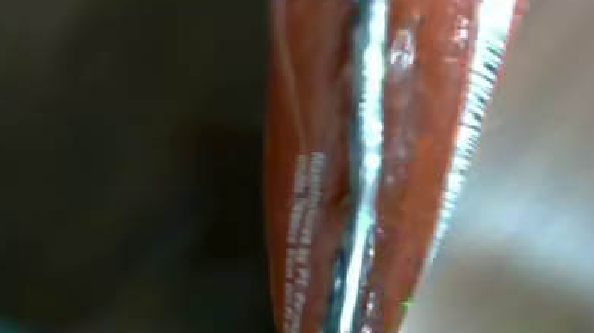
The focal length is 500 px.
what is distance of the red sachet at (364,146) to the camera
That's 5.6 centimetres.
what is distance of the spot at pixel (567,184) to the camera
That's 12.1 centimetres.
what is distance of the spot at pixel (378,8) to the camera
That's 5.4 centimetres.
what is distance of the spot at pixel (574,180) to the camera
That's 12.2 centimetres.
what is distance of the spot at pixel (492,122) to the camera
That's 10.7 centimetres.
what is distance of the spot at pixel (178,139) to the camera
That's 8.4 centimetres.
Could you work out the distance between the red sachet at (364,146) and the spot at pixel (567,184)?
~8.9 centimetres
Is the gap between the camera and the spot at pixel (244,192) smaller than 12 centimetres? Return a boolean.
true
